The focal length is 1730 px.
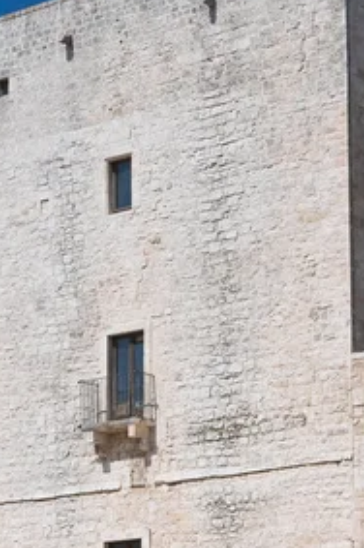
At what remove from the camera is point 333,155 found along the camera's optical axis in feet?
103

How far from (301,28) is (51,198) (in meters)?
6.51

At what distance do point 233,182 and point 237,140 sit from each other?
0.82 meters

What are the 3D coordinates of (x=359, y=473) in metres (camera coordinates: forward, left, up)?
(29.81, -3.07, -3.45)

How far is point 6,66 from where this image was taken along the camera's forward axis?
121 ft

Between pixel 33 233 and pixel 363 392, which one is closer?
pixel 363 392

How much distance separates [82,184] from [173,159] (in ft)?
7.66

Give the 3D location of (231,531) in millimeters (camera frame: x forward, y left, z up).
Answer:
(31363, -900, -4696)

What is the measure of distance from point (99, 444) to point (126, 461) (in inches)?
28.2

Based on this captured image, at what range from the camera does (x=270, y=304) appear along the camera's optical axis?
104 ft

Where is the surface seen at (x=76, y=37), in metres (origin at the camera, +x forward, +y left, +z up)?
(35.66, 2.15, 4.81)

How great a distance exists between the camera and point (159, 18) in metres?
34.2

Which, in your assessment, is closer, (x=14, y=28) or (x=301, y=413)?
(x=301, y=413)

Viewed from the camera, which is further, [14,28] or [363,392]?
[14,28]

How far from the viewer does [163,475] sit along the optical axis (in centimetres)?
3251

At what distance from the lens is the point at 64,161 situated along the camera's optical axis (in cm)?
3527

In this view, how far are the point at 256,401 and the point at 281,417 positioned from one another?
0.64 meters

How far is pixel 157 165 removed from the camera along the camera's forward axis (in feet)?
111

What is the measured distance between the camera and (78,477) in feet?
111

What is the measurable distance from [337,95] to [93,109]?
225 inches

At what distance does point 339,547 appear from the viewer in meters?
29.8
